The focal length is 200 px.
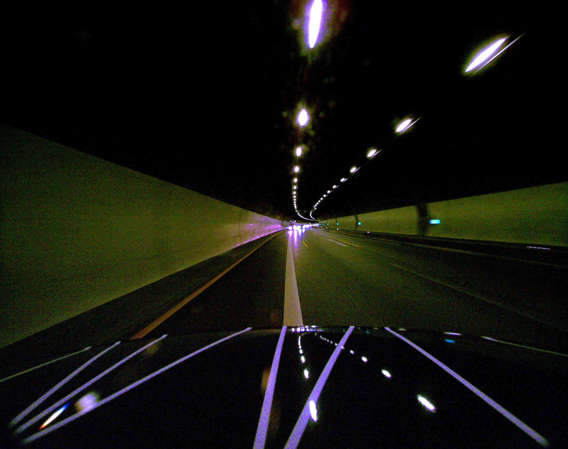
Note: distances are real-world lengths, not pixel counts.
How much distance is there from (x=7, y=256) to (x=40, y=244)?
41 centimetres

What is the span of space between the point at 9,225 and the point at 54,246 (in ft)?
2.15

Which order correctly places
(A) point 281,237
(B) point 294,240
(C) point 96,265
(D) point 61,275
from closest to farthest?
(D) point 61,275 < (C) point 96,265 < (B) point 294,240 < (A) point 281,237

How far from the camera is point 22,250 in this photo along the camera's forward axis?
9.96ft

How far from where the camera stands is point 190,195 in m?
7.84

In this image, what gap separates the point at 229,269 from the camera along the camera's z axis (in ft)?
25.3

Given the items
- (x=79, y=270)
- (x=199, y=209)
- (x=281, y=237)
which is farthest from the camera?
(x=281, y=237)

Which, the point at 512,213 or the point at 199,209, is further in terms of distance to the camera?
the point at 512,213

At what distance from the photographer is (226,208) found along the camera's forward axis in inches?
494

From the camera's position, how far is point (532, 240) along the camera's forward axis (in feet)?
33.8

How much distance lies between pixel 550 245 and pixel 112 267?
16.9 m

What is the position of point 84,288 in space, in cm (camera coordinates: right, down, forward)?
(-386, 118, 385)

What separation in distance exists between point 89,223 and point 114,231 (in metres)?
0.62

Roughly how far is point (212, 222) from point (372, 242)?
1114cm

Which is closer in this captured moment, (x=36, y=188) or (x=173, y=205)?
(x=36, y=188)

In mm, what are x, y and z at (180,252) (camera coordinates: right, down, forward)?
(-3867, 966, 7401)

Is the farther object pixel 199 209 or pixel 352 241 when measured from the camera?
pixel 352 241

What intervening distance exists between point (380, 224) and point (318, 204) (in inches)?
1373

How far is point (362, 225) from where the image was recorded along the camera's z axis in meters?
35.6

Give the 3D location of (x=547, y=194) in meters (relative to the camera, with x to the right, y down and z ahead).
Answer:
(12.84, -1.57, 9.76)

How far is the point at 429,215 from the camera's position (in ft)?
59.5

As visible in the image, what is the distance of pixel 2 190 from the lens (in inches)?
110

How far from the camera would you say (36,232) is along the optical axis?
127 inches
